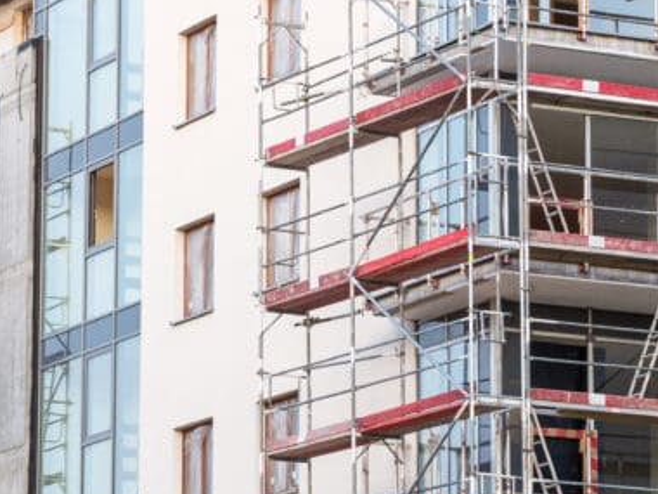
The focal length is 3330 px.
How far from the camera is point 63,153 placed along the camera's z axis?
48369 millimetres

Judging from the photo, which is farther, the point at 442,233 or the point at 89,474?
the point at 89,474

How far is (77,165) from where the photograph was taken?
47881 millimetres

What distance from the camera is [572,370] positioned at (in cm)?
3762

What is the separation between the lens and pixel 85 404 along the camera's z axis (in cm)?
4678

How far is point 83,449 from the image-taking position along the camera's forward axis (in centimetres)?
4658

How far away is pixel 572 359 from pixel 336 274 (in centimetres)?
288

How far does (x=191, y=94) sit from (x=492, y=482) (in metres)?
10.0

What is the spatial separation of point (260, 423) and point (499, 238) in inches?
262

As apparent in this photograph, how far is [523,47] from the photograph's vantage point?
36.3m

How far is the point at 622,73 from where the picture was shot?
3783 centimetres

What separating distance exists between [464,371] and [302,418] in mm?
3521

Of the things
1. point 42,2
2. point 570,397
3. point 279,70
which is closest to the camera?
point 570,397

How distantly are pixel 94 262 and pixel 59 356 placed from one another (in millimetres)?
1603

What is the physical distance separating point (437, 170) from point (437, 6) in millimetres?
1960

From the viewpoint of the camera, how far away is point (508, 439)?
36.4 m

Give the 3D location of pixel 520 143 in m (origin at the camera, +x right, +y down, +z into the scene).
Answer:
(2.08, -1.13, 36.23)

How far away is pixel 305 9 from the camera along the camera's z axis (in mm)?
41804

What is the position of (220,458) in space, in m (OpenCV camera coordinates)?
(-1.38, 2.69, 42.47)

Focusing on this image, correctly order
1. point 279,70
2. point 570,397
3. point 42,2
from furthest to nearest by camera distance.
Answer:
1. point 42,2
2. point 279,70
3. point 570,397

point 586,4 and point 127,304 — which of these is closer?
point 586,4

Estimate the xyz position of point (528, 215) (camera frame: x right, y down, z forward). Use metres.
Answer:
(2.23, -0.35, 37.14)
